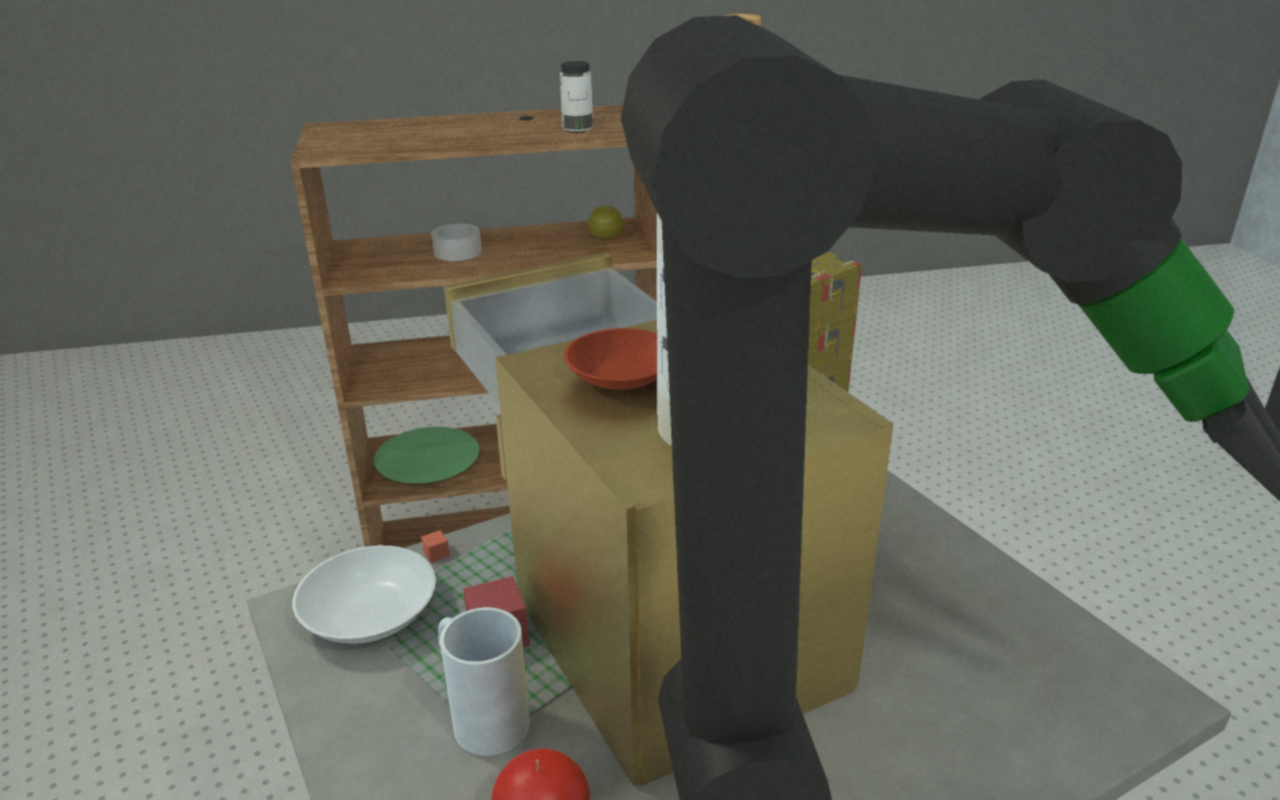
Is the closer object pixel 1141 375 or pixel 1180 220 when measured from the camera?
pixel 1141 375

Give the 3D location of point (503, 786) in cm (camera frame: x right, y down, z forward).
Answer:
(-10.8, 30.7, 78.1)

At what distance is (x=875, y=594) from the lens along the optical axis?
1069 millimetres

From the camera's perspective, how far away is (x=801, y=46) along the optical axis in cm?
362.2

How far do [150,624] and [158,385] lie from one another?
128.6cm

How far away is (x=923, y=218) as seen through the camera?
50.4 centimetres

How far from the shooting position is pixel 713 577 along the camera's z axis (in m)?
0.543

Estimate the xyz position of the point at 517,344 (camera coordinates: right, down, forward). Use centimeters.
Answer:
(-14.2, -6.4, 114.2)

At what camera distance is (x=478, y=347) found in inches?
41.07

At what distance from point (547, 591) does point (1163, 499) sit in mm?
2375

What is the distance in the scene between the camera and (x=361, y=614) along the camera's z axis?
104.2 cm

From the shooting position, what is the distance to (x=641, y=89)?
17.70 inches

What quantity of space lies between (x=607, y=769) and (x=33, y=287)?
11.418 ft

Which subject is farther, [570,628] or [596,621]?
[570,628]

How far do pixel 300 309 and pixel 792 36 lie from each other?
2101 millimetres

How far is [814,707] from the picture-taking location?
0.926m

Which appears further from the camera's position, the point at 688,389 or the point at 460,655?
the point at 460,655
